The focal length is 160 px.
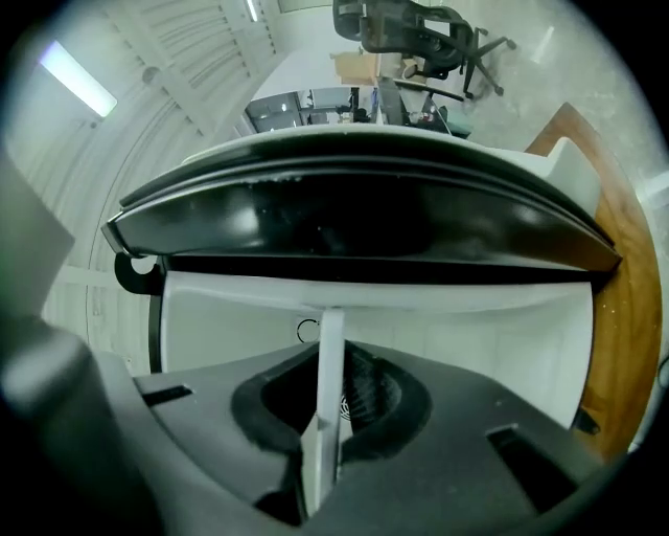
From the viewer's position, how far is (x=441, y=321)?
264 millimetres

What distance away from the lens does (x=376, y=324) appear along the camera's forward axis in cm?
27.6

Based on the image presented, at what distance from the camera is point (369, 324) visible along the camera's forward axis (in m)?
0.277

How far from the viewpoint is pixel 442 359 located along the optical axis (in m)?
0.244

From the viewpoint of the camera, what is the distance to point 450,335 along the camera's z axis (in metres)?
0.255

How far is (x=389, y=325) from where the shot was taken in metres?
0.273

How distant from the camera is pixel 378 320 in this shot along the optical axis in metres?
0.277

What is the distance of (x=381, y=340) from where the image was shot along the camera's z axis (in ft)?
0.875
